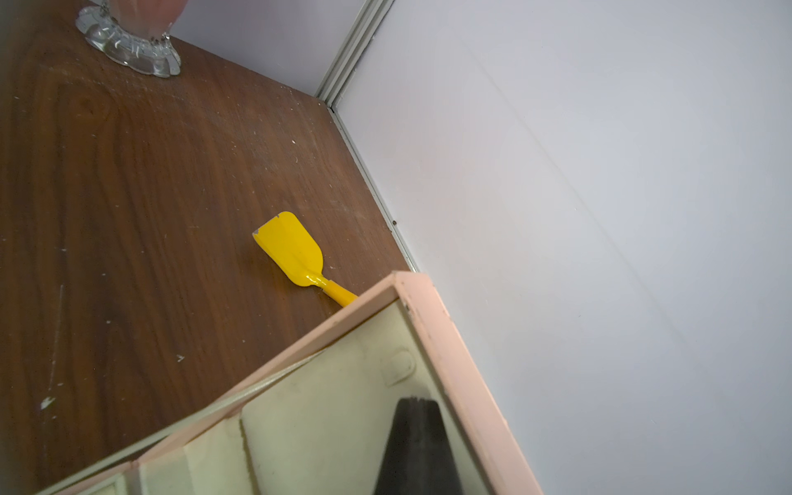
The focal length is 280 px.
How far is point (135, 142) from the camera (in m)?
0.316
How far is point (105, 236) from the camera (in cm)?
25.0
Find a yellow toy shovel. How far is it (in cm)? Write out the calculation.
Pixel: (295, 253)
Edges: (288, 278), (321, 252)
Span in the image = √((321 − 288)² + (278 − 252)²) = 42 px
Physical span ≈ 5.7 cm
Distance = focal length × physical span ÷ span in the image = 280 × 5.7 ÷ 42 = 38.0 cm
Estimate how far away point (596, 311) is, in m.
0.379
